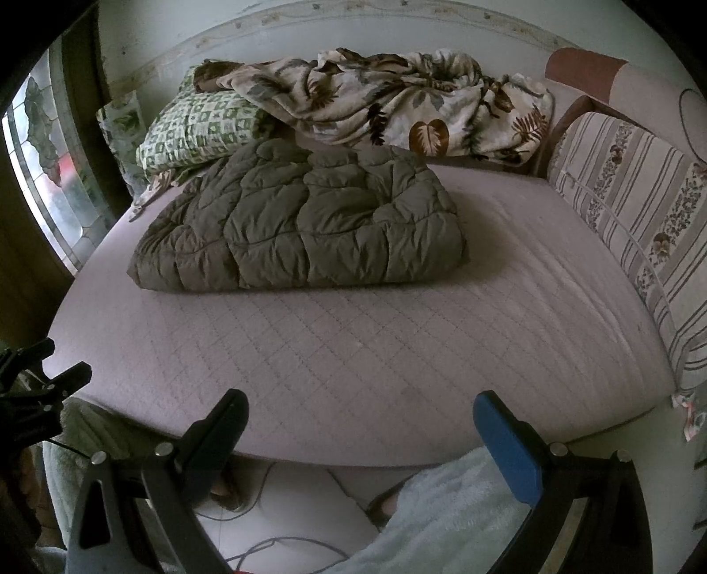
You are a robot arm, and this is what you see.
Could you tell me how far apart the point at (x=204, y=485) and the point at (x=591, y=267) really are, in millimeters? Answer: Approx. 614 mm.
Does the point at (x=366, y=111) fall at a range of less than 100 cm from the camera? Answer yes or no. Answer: Yes.
